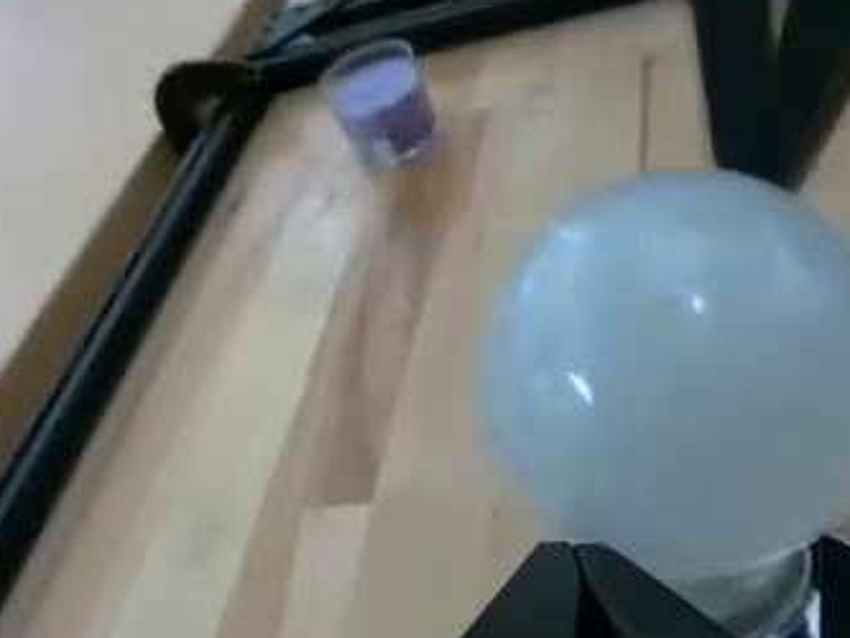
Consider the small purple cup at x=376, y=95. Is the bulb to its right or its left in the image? right
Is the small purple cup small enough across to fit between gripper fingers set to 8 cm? yes
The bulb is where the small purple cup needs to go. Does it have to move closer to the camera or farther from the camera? closer
